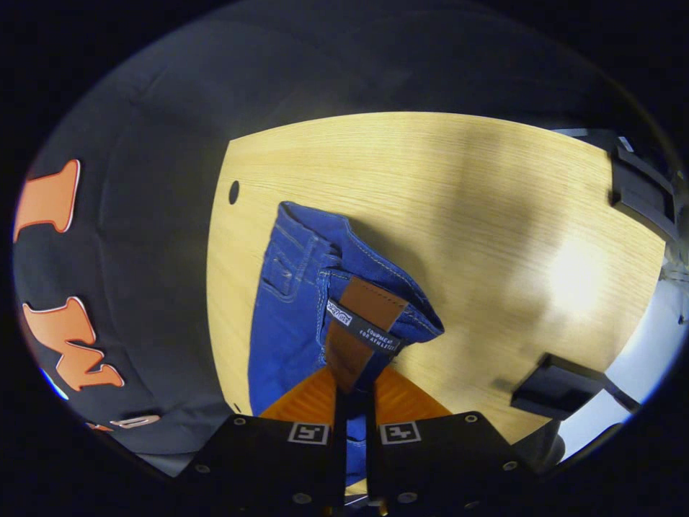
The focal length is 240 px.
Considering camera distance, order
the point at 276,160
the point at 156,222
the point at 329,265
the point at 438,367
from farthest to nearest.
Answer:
the point at 156,222 → the point at 276,160 → the point at 329,265 → the point at 438,367

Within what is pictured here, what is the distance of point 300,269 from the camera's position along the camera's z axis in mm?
261

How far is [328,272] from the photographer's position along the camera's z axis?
22.3cm

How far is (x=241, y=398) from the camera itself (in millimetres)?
551

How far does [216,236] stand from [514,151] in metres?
0.551

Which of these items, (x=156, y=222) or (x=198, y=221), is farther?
(x=198, y=221)

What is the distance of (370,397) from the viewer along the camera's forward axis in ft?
0.305

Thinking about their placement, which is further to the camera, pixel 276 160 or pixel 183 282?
pixel 183 282

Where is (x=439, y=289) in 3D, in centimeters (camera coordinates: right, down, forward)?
(7.8, 2.9, 17.6)

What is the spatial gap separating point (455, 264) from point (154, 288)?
1.959ft

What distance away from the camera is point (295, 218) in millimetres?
270

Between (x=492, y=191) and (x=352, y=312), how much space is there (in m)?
0.143

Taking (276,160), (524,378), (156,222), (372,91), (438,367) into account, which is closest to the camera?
(524,378)

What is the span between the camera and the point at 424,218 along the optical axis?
0.181 metres

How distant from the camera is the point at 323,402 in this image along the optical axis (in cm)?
8.4

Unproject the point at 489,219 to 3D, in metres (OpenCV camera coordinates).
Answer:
(0.109, -0.034, 0.147)

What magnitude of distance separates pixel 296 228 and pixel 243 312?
0.827 ft

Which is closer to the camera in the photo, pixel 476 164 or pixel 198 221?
pixel 476 164

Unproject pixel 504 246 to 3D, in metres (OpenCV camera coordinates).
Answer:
(0.118, -0.011, 0.141)

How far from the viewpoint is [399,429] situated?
0.187 feet

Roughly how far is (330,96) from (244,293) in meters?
0.565

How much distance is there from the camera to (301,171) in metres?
0.275

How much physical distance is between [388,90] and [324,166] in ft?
1.445
